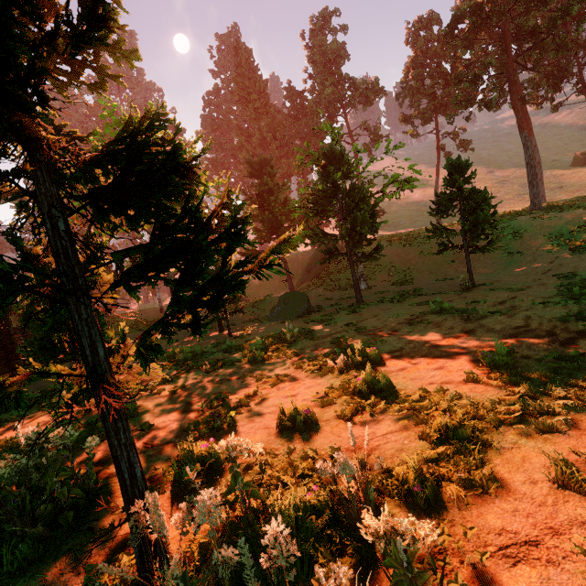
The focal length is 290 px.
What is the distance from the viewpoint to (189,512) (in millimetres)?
2439

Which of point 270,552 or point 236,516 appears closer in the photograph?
point 270,552

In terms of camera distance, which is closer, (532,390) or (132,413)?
(532,390)

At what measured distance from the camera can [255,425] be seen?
5160 millimetres

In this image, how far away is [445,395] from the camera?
4578 millimetres

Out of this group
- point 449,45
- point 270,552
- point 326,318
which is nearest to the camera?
point 270,552

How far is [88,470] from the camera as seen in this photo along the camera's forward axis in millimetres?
4023

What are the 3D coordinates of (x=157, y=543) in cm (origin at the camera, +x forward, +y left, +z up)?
(258, 119, -221)

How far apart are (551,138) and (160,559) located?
10203 cm

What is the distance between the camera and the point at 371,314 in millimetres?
12695

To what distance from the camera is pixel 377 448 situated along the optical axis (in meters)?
3.80

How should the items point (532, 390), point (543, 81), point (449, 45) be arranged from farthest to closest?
point (543, 81) > point (449, 45) > point (532, 390)

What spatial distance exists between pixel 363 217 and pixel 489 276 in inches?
338

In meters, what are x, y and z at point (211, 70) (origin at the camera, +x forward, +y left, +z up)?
(56.69, 15.85, 42.96)

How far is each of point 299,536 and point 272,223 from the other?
2469 cm

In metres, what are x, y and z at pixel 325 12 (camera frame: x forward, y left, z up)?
(38.22, -4.24, 36.61)

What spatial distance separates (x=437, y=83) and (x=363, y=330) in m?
36.3

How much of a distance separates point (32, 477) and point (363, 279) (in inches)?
805

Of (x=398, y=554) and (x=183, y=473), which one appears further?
(x=183, y=473)

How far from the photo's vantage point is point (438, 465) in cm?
322

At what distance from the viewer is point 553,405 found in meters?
3.81

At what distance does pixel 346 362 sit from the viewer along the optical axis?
7.02m

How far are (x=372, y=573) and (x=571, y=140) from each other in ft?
317
